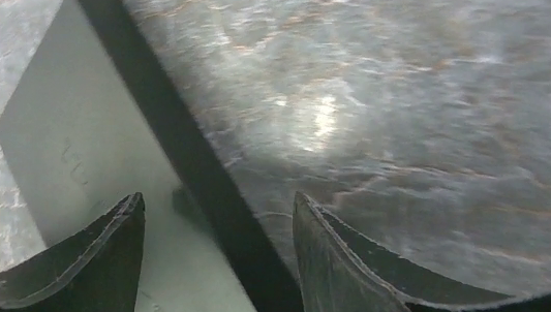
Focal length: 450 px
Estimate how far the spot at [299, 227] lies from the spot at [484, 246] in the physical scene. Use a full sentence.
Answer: distance from the spot at [484, 246] to the spot at [299, 227] is roughly 5.0 cm
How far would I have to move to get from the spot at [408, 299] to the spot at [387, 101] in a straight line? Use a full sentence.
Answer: As the crow flies, the spot at [408, 299] to the spot at [387, 101] is 7.9 cm.
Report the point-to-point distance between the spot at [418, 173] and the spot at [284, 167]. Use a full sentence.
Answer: The actual distance between the spot at [418, 173] and the spot at [284, 167] is close to 4.4 cm.
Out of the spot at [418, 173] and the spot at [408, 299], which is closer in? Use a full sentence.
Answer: In the comparison between the spot at [418, 173] and the spot at [408, 299], the closer to the camera is the spot at [408, 299].
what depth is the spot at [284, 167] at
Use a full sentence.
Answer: The camera's distance to the spot at [284, 167] comes out to 15.8 cm.
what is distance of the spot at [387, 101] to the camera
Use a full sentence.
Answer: In camera coordinates, the spot at [387, 101] has a depth of 13.6 cm.
